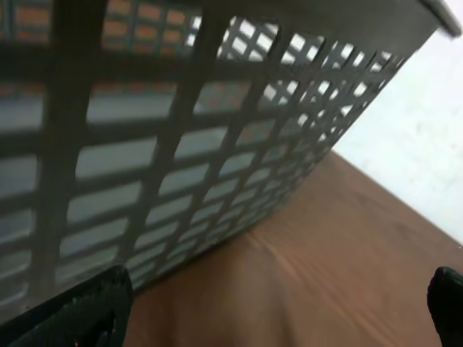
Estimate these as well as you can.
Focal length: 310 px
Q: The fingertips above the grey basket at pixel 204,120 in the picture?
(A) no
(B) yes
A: A
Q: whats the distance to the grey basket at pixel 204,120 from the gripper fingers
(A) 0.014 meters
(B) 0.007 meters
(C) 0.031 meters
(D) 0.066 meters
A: D
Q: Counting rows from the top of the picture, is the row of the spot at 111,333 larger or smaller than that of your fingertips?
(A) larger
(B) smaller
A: A
